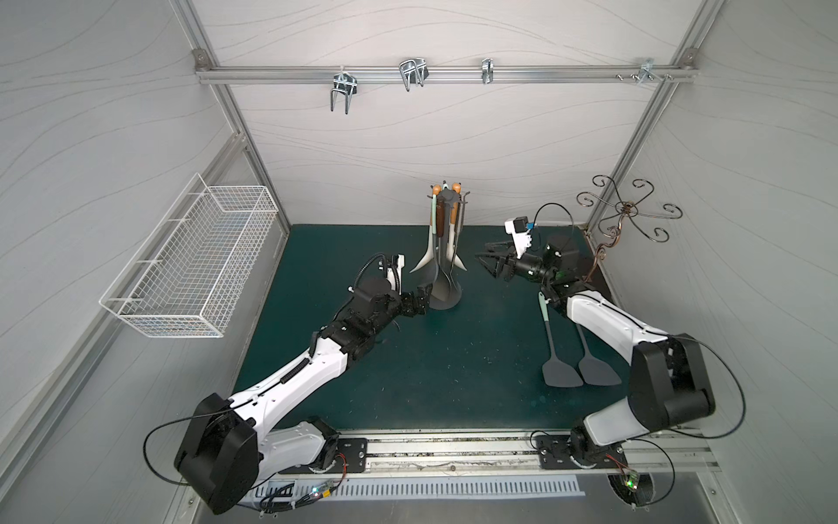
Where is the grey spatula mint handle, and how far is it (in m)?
(556, 374), 0.853 m
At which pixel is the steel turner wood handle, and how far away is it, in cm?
(444, 197), 73.7 cm
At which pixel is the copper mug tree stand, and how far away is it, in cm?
(615, 219), 86.4 cm
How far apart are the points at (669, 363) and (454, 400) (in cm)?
50.1
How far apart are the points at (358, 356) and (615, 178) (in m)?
1.011
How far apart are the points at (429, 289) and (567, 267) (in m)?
0.303
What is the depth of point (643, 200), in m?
0.855
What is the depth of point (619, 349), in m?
0.526
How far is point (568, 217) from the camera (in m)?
0.619
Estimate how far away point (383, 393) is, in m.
0.849
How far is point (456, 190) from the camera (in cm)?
76.1
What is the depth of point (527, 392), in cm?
85.5
